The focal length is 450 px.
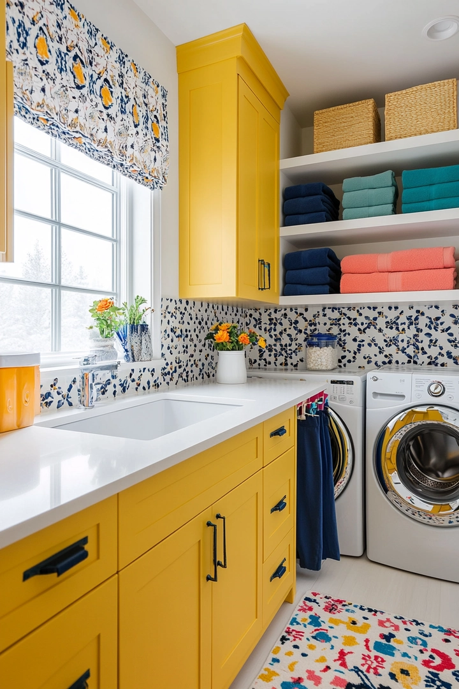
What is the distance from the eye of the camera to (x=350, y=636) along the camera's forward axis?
1.85 meters

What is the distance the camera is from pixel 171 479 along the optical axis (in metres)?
1.08

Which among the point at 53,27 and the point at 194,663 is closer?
the point at 194,663

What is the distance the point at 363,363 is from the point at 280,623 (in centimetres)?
163

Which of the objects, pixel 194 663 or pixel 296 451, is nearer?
pixel 194 663

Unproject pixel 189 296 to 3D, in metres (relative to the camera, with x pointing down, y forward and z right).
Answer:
(-0.24, 2.31, -0.20)

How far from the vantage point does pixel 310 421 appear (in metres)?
2.21

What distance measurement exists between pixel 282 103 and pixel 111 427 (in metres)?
2.22

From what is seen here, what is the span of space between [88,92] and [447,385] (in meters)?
2.03

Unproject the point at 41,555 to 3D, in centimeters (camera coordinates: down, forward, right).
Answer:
(34, 73, -30)

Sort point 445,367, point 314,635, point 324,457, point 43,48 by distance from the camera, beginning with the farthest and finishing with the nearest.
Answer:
point 445,367, point 324,457, point 314,635, point 43,48

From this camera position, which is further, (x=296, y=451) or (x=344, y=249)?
(x=344, y=249)

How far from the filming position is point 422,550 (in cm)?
232

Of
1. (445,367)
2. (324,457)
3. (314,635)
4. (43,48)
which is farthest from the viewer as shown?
(445,367)

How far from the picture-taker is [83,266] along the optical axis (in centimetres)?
193

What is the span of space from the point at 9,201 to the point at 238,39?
1.64 meters

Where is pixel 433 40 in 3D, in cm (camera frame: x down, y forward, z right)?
(-152, 225, 102)

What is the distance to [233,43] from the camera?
2.16m

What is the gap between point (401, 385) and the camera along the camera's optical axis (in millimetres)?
2355

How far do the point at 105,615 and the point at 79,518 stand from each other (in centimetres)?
22

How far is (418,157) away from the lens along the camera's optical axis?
8.41 feet

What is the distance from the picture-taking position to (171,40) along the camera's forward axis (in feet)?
7.31

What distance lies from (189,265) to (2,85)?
132cm
